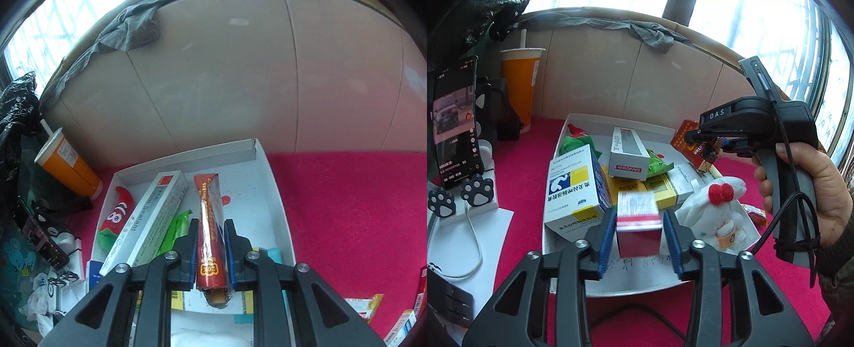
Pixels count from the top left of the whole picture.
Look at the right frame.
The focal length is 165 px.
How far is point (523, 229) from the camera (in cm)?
13.6
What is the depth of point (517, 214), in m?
0.147
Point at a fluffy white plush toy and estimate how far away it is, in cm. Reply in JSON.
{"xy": [715, 211], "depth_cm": 14.2}
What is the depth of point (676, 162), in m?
0.330
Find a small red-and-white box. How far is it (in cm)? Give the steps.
Pixel: (639, 221)
Edge pixels: (616, 225), (662, 223)
Size in pixels = sqrt((662 - 616)^2 + (225 - 223)^2) = 46 px
Physical size: about 3.0 cm
Depth = focal length * physical size / size in pixels = 165 * 3.0 / 46 = 10.8 cm
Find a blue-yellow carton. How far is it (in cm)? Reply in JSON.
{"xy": [574, 187], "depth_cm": 12.8}
